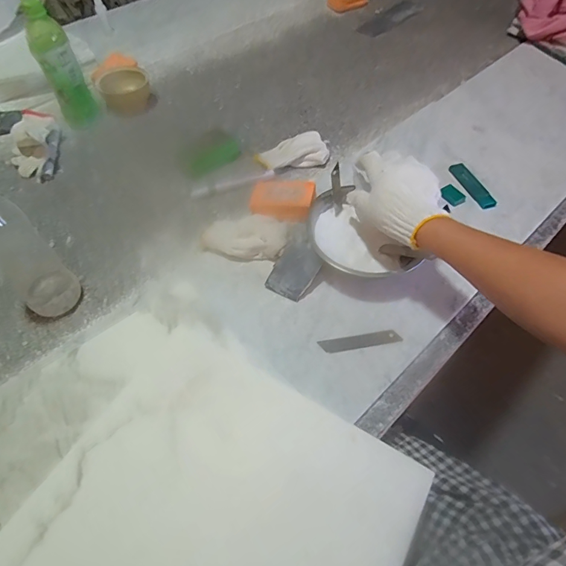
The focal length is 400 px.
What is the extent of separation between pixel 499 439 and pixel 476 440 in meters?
0.062

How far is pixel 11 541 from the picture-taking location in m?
0.335

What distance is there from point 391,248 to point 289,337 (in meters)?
0.182

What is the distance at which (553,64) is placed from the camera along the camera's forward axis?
834 millimetres

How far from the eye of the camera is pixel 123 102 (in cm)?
76.4

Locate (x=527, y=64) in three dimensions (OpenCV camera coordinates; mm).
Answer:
(518, -462, 842)

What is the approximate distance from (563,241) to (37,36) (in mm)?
1727

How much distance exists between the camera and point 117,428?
389 mm

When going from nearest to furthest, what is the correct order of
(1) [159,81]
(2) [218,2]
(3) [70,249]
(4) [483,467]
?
(3) [70,249]
(1) [159,81]
(2) [218,2]
(4) [483,467]

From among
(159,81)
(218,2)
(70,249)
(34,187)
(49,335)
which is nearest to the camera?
(49,335)

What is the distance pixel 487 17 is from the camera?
1033mm

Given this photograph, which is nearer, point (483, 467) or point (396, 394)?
point (396, 394)

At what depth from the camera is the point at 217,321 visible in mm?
475

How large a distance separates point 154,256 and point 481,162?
1.845 feet

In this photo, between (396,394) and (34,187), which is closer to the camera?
(396,394)

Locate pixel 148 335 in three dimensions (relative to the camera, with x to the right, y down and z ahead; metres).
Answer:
(-0.153, 0.060, 0.455)

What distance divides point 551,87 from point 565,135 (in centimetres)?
15.0

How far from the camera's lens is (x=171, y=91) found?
2.692 feet

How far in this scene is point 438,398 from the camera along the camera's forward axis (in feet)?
3.978

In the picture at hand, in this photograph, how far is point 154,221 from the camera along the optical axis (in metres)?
0.613

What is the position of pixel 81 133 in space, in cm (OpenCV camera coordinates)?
(-37.5, -27.9, 74.1)

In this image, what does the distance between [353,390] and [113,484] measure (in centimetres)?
25.6

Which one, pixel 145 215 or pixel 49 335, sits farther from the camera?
pixel 145 215
